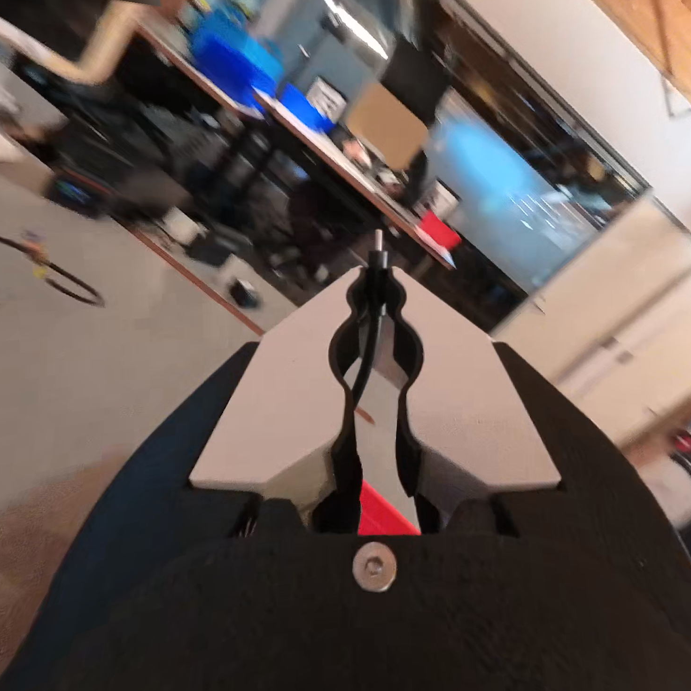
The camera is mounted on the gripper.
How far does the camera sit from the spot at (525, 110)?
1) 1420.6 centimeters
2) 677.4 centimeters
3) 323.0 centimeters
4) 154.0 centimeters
3
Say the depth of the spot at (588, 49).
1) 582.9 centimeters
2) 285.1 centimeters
2
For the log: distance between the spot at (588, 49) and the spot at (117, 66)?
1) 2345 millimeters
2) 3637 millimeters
2
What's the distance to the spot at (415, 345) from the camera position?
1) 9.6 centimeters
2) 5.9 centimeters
1
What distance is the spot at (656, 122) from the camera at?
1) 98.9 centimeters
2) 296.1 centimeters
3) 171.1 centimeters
2
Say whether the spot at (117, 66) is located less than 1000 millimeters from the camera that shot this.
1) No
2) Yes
1
